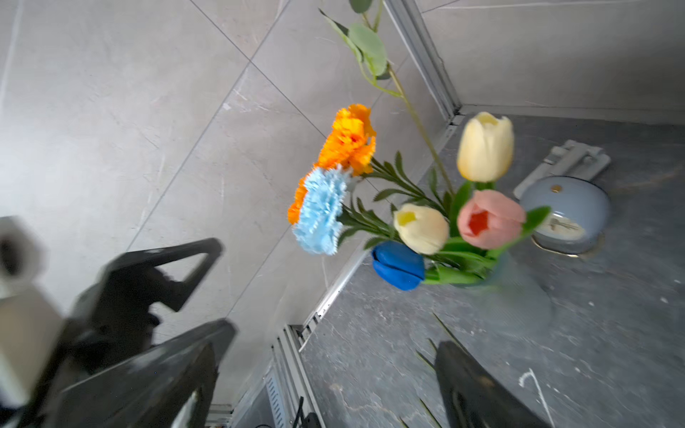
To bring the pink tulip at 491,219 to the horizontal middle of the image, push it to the left.
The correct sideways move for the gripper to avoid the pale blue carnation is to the right.
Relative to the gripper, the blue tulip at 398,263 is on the right.
